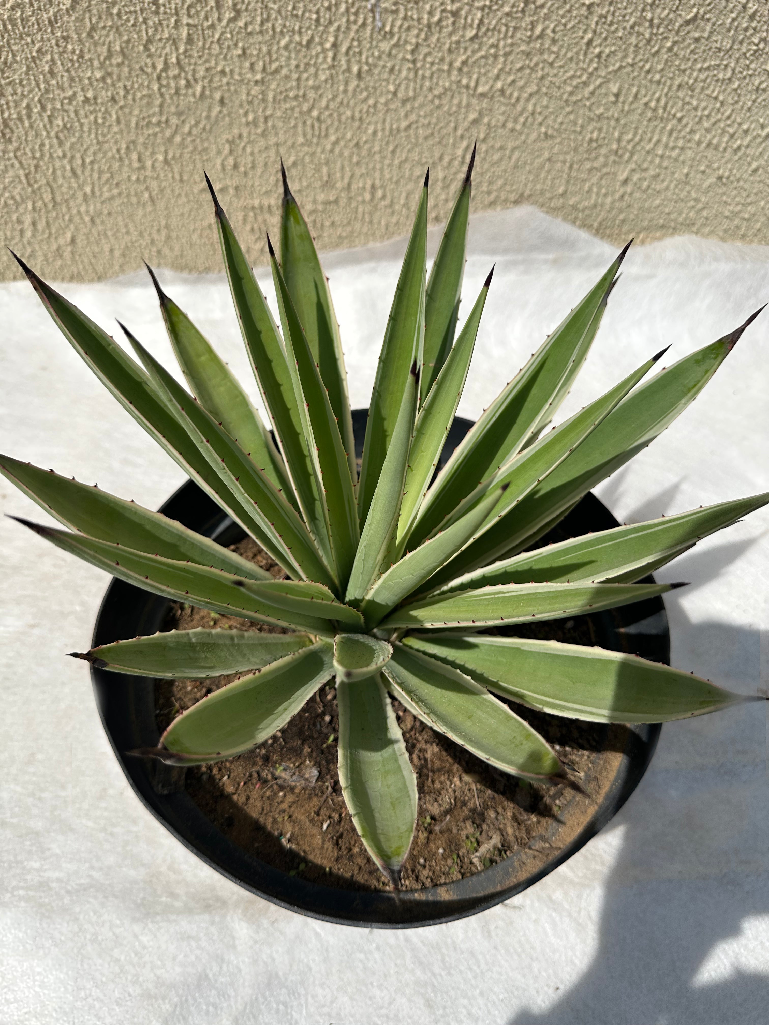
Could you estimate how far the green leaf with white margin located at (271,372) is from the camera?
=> 43.3 cm.
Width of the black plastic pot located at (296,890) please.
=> 29.1 cm.
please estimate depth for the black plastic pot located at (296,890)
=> 46.5 cm.
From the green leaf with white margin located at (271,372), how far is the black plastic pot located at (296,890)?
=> 26.3 cm.
